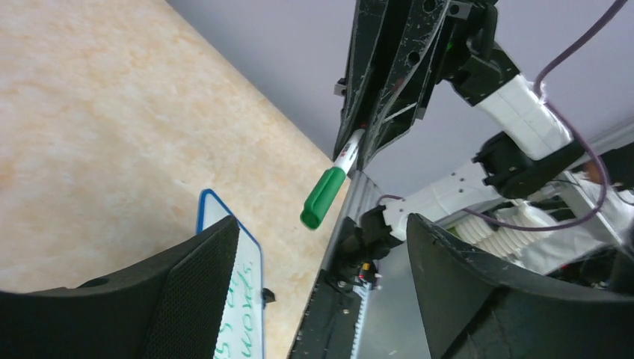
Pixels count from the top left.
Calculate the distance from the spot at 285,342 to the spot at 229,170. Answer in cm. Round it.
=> 32 cm
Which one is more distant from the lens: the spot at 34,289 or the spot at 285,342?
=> the spot at 285,342
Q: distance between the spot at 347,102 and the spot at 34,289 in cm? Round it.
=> 39 cm
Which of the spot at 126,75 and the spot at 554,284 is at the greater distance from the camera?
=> the spot at 126,75
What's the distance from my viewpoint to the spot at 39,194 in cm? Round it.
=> 40 cm
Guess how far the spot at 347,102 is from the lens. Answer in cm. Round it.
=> 22 cm
